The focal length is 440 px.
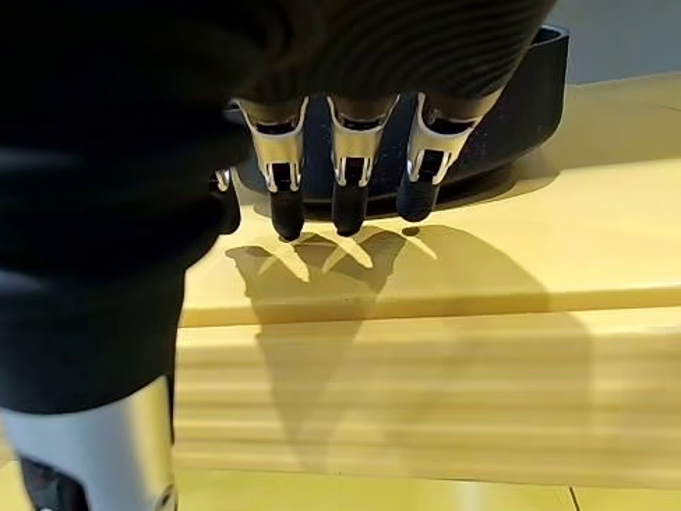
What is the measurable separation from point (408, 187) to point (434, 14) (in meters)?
0.09

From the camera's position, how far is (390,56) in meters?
0.08

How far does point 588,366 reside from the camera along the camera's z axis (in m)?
0.11

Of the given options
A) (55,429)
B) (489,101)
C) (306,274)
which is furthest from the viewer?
(306,274)

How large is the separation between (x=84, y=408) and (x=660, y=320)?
12.5 cm

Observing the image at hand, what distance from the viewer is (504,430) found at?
119 millimetres

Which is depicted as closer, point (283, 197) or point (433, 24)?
point (433, 24)

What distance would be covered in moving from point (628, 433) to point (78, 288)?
0.424ft

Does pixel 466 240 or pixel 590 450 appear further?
pixel 466 240

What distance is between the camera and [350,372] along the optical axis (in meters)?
0.12

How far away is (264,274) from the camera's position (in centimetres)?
15.3

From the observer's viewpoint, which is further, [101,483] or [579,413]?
[579,413]

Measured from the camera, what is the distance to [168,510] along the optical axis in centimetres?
7.8

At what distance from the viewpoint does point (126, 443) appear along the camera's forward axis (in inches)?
2.63

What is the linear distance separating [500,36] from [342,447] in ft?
0.36

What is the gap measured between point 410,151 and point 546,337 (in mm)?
72

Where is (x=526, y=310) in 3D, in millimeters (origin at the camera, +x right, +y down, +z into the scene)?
(51, 15, 121)

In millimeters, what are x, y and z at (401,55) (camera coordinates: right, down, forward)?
(11, -35, 82)

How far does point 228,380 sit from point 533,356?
0.282 feet

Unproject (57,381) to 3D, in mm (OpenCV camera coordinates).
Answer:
(-39, 17, 59)

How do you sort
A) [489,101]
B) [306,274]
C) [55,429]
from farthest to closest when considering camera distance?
[306,274] → [489,101] → [55,429]

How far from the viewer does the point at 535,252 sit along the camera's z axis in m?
0.14

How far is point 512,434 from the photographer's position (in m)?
0.12
